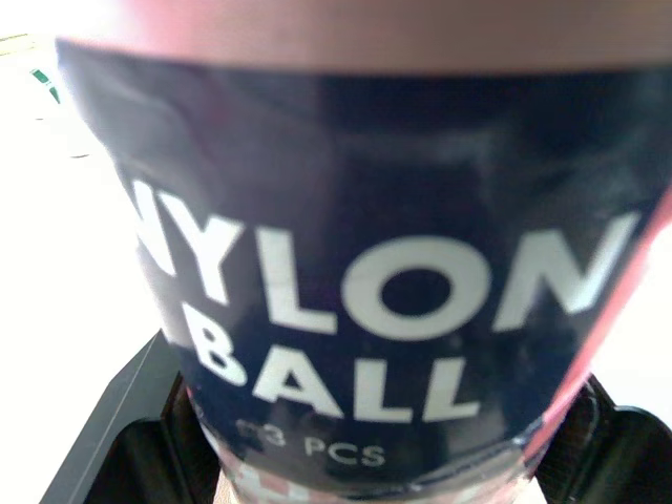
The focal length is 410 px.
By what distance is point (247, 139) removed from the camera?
0.122 ft

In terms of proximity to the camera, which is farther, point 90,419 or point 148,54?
point 90,419

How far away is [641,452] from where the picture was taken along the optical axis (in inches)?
2.23

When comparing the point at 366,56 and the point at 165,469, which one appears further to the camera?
the point at 165,469

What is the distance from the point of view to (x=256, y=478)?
0.198 feet

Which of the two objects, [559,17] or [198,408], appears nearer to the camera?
[559,17]

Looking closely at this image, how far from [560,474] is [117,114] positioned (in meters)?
0.08

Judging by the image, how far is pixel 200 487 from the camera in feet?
0.22

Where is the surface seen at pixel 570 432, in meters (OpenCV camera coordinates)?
(0.036, 0.028, 0.063)

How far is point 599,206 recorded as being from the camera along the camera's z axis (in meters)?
0.04

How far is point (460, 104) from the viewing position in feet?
0.11

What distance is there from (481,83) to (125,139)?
0.04m

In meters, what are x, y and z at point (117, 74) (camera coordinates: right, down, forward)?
(-0.021, -0.017, 0.039)

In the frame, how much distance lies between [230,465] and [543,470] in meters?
0.05

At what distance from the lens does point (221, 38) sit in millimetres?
34

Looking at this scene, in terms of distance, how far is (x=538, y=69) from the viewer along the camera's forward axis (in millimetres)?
34

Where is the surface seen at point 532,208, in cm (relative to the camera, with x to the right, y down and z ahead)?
(1.9, -0.4, 3.9)

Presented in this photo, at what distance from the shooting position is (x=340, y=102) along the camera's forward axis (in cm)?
3.4

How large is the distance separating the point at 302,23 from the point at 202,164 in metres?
0.02
